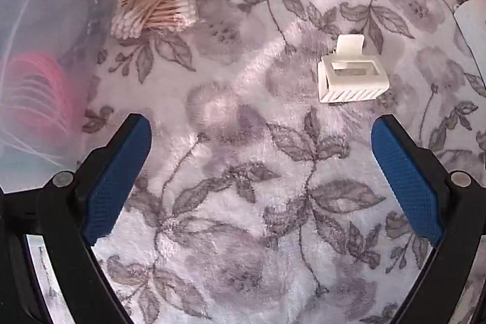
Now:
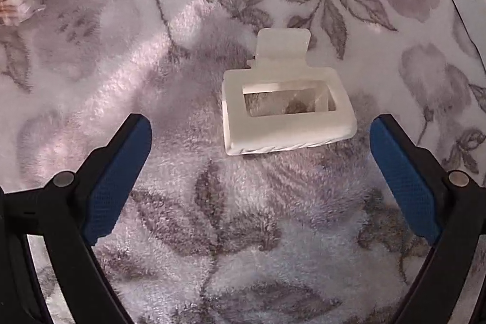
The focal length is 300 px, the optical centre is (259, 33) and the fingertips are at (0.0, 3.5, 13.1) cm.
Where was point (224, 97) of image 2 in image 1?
[319, 71]
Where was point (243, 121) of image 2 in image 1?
[332, 80]
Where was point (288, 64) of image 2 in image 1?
[352, 53]
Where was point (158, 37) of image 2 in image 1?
[278, 40]
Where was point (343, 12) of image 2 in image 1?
[380, 27]
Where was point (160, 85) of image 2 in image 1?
[282, 66]
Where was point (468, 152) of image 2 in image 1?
[463, 115]
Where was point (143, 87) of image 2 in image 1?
[272, 67]
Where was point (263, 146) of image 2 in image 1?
[342, 93]
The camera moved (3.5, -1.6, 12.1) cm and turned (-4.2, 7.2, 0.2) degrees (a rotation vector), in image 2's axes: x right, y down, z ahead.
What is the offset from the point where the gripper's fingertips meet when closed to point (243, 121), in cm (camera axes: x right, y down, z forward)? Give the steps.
In image 1: (332, 80)
Lens distortion: small
Without the rotation = (332, 80) rotated by (4.2, -7.2, -0.2) degrees = (293, 57)
Disparity in y = 57 - 121 = -64 px
Pixels from centre = 57 - 33 = 24 px
Depth = (focal length · move down - pixels from centre · move ahead) / disparity = (300 · (-1.6) - 24 · 12.1) / (-64) = (-480 - 290.4) / (-64) = -770.4 / (-64) = 12.0 cm
Right of the camera = (x - centre x) · depth / focal length = (243 - 259) · 12.0 / 300 = -0.6 cm
Down from the camera = (y - centre y) · depth / focal length = (121 - 33) · 12.0 / 300 = 3.5 cm
Offset = (right, down, depth) - fingertips = (-0.6, 3.5, 12.0) - (0.0, 3.5, 13.1) = (-0.6, 0.0, -1.1) cm
Would the fingertips close on that exact spot? yes
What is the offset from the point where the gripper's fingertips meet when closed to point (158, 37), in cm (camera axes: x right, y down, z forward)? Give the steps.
In image 1: (278, 40)
Lens distortion: small
Without the rotation = (278, 40) rotated by (4.2, -7.2, -0.2) degrees = (240, 18)
Disparity in x = 240 - 158 = 82 px
Pixels from centre = 240 - 259 = -19 px
Depth = (focal length · move right - pixels from centre · move ahead) / disparity = (300 · 3.5 - (-19) · 12.1) / 82 = (1050 - (-229.9)) / 82 = 1279.9 / 82 = 15.6 cm
Right of the camera ≈ -5.5 cm
Down from the camera ≈ 0.2 cm
Offset = (right, down, depth) - fingertips = (-5.5, 0.2, 15.6) - (0.0, 3.5, 13.1) = (-5.5, -3.3, 2.5) cm
Would the fingertips close on that exact spot? no
